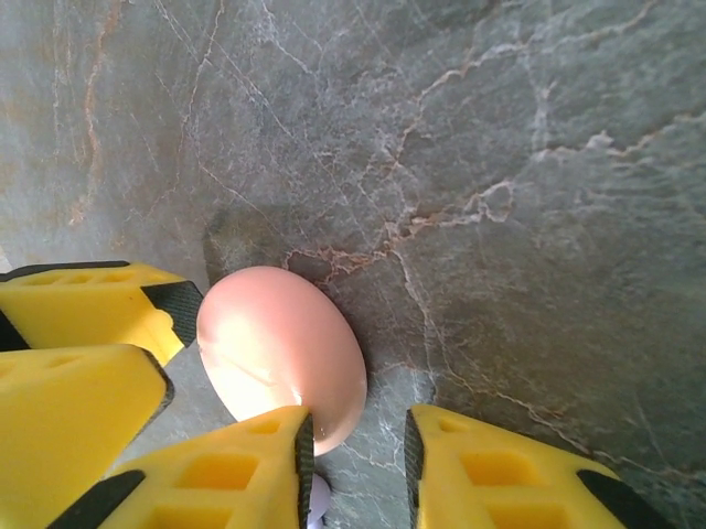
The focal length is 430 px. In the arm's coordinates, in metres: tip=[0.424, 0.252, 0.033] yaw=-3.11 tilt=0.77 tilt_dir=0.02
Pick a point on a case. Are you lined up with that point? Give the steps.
Case: pixel (281, 353)
Where the gripper would land if lowered vertically: (393, 395)
Offset right in the picture ≈ -0.018 m
Offset up in the picture ≈ 0.014 m
Picture right, in the arm's axes = (cos(yaw), sin(yaw)) = (cos(-3.11), sin(-3.11)) = (-1.000, -0.032)
Picture up, in the arm's axes = (-sin(yaw), cos(yaw)) = (0.032, -1.000)
Move = offset right × picture right + offset up × picture up = -0.018 × (-1.000, -0.032) + 0.014 × (0.032, -1.000) = (0.018, -0.013) m
Target = tip + move = (0.424, 0.252) + (0.018, -0.013) = (0.442, 0.239) m
Length of the move = √(0.018² + (-0.013)²) = 0.022 m
Lined up (within 0.02 m)? 0.022 ≥ 0.02, so no
